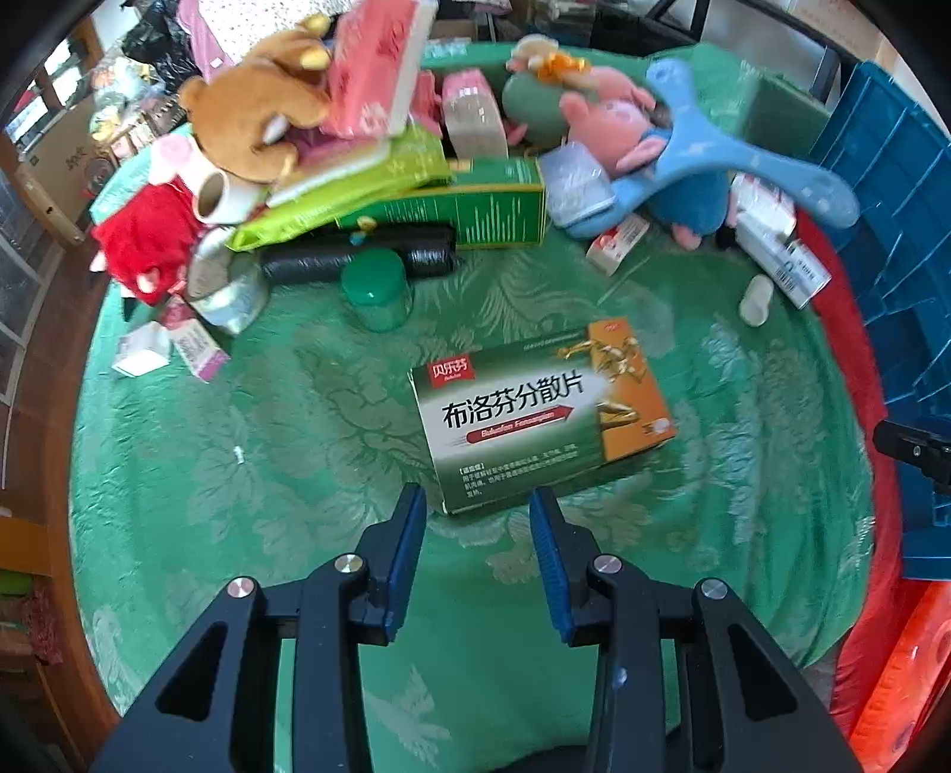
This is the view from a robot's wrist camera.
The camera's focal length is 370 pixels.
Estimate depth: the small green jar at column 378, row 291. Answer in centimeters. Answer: about 21.1 centimeters
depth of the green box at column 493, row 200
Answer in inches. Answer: about 9.0 inches
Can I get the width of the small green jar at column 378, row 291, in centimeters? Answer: about 3.8 centimeters
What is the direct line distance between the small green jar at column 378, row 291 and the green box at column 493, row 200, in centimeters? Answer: about 10.5 centimeters
